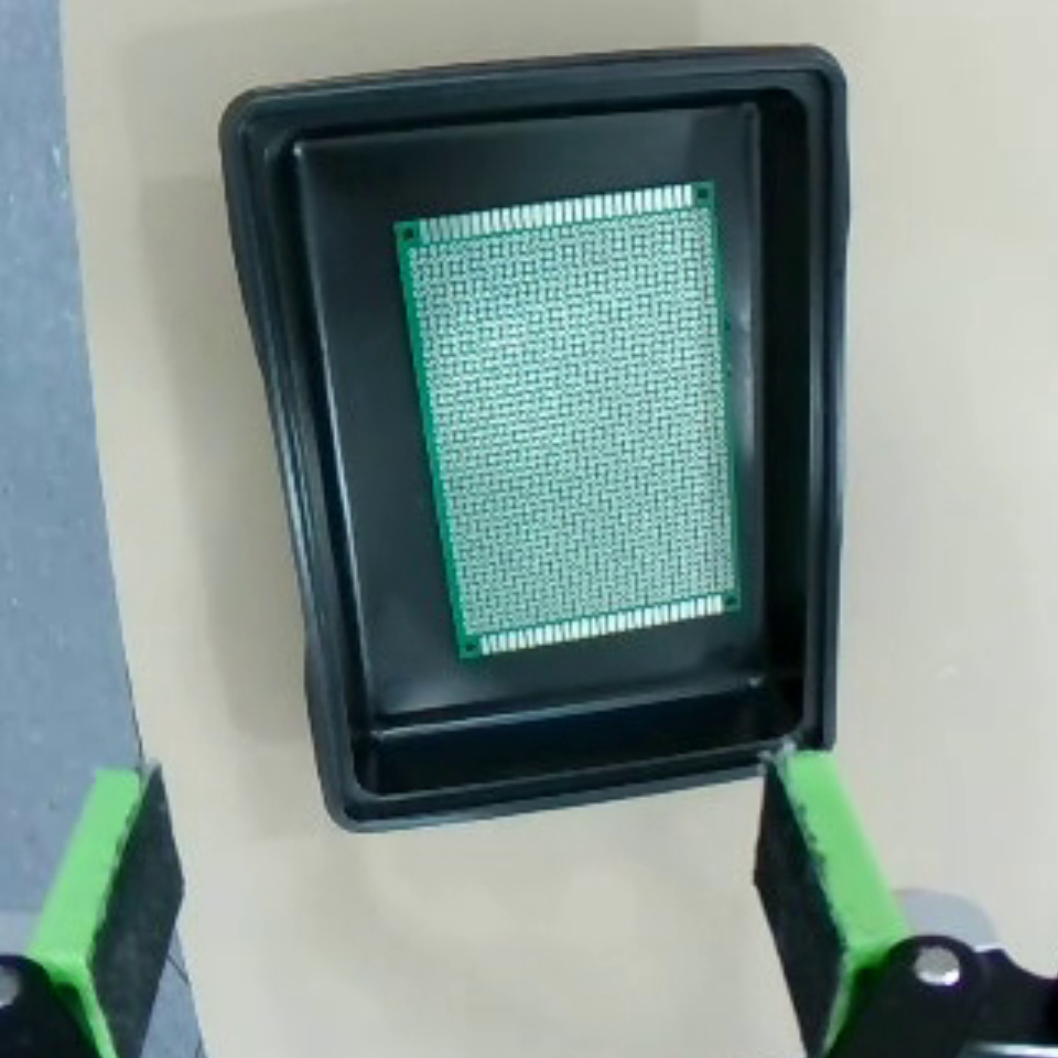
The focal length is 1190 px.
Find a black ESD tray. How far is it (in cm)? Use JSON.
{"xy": [424, 735], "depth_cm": 31.9}
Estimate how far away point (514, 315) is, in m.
0.290
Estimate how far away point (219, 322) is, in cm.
28.7
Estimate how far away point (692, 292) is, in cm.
29.3
